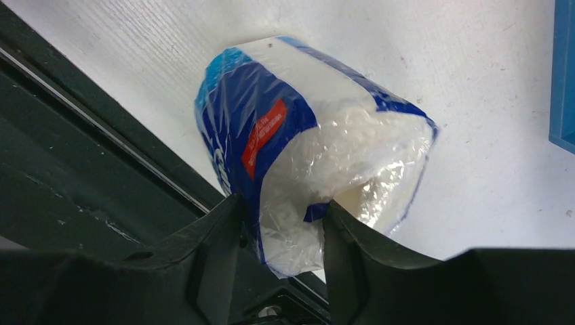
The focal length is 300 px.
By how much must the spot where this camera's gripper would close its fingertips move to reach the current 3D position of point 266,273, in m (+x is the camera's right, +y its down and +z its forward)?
(-0.020, 0.116, 0.202)

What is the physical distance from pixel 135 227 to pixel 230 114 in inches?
7.64

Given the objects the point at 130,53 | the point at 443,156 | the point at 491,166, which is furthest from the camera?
the point at 491,166

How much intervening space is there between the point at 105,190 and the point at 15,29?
0.127 metres

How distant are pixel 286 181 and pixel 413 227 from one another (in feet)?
0.966

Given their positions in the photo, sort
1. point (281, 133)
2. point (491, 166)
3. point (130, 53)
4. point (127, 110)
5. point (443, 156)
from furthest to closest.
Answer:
point (491, 166) → point (443, 156) → point (127, 110) → point (130, 53) → point (281, 133)

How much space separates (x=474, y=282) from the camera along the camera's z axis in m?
0.034

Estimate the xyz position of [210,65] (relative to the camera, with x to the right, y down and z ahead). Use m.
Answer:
(-0.048, -0.063, 0.190)

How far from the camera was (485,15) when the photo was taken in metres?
0.226

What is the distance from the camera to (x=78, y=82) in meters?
0.201

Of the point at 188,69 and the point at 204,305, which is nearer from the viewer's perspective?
the point at 204,305

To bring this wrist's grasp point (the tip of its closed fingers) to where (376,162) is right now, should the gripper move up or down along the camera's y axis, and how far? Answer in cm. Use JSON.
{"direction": "up", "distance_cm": 1.8}

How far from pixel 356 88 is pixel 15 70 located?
0.722 ft

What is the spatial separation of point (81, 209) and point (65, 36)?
0.470 feet

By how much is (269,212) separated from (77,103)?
0.589 feet

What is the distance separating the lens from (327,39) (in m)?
0.215

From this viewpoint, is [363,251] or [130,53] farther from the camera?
[130,53]

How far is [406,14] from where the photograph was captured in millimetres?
215

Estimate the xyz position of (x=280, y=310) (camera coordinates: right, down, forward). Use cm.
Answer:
(-0.7, 20.3, 40.0)

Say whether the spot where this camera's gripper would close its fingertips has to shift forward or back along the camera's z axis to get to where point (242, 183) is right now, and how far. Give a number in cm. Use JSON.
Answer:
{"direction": "back", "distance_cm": 2.2}

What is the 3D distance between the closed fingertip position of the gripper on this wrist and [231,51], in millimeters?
100

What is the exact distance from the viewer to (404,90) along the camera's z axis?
0.250m

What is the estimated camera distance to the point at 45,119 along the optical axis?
210mm

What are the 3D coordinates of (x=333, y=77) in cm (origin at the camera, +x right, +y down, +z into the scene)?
(2.1, -3.6, 12.7)

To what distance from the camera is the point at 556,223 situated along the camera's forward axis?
15.94 inches

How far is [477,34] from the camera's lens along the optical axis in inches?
9.19

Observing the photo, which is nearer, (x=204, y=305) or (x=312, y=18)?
(x=204, y=305)
